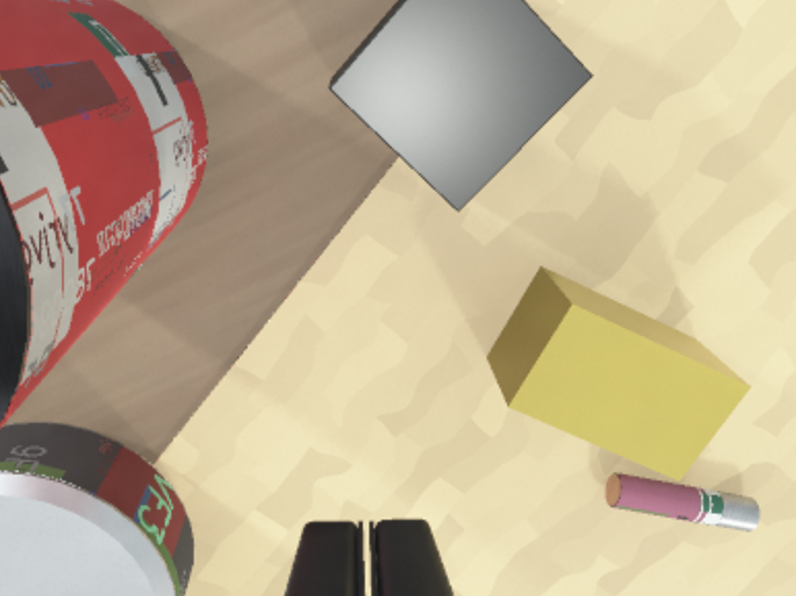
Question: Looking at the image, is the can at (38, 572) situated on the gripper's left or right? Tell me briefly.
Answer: Compared with the jaws, the can at (38, 572) is off to the left.

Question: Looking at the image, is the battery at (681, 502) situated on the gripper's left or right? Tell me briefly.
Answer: Compared with the jaws, the battery at (681, 502) is off to the right.

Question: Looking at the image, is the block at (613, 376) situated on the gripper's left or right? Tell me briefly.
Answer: Compared with the jaws, the block at (613, 376) is off to the right.

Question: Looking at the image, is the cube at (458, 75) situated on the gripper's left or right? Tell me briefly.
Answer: Compared with the jaws, the cube at (458, 75) is off to the right.

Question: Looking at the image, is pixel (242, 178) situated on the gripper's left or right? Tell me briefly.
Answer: Compared with the jaws, pixel (242, 178) is off to the left.

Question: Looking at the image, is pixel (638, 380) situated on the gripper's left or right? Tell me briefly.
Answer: Compared with the jaws, pixel (638, 380) is off to the right.

